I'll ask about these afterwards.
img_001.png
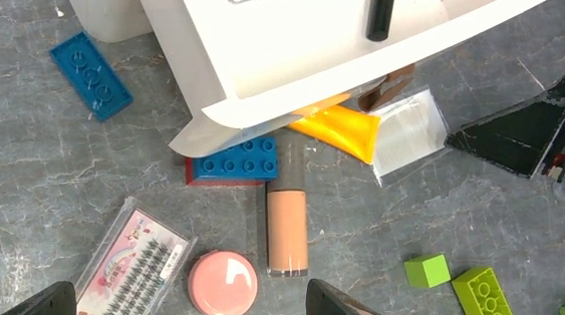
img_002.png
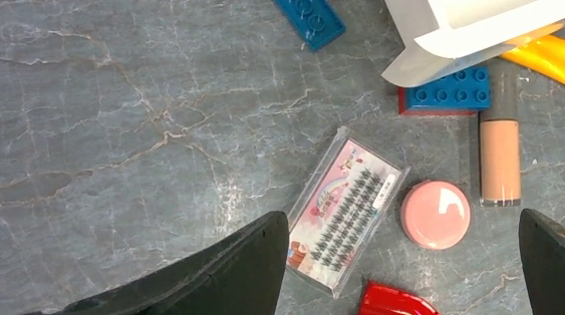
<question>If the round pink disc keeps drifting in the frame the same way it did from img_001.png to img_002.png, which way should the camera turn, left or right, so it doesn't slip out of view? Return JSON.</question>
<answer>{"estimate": "right"}</answer>
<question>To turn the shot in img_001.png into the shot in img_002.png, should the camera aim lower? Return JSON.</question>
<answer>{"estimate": "yes"}</answer>
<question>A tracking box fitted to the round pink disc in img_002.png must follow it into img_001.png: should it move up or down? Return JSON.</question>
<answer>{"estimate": "down"}</answer>
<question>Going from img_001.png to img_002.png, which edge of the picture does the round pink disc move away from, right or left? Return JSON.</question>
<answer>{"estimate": "left"}</answer>
